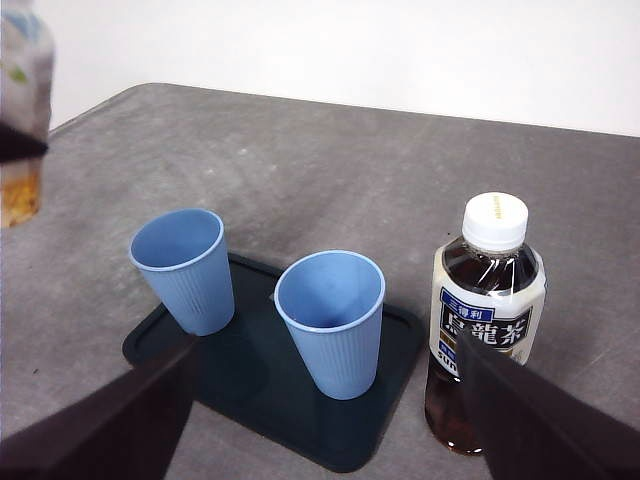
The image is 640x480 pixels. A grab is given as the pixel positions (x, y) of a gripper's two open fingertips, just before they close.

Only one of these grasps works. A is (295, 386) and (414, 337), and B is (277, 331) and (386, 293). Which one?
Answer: B

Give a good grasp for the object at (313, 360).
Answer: [[274, 317], [389, 300]]

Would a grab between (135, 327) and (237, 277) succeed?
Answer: No

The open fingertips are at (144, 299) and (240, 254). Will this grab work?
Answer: Yes

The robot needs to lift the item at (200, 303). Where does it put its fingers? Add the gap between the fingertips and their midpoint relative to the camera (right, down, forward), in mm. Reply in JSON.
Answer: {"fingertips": [[136, 279], [232, 241]], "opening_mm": 90, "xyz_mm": [-130, 19, 415]}

